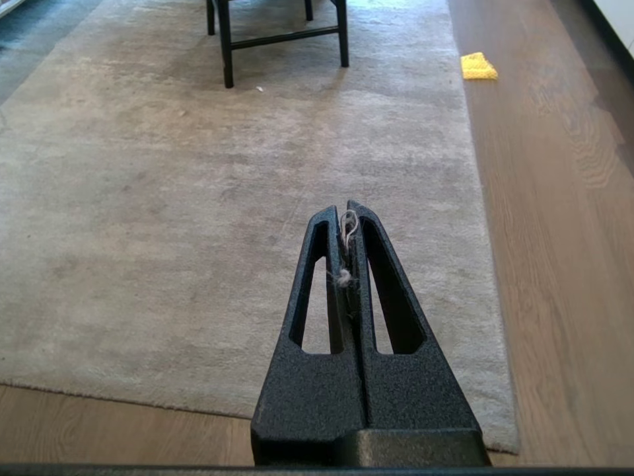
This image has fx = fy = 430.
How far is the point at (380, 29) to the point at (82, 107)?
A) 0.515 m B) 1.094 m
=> B
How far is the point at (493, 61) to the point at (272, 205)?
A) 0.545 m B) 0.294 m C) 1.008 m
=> C
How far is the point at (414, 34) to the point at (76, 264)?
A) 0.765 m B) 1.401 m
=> B
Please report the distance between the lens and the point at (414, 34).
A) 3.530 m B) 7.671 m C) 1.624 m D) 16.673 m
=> C
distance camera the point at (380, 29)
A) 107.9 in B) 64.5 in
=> B
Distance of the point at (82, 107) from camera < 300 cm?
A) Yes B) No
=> A
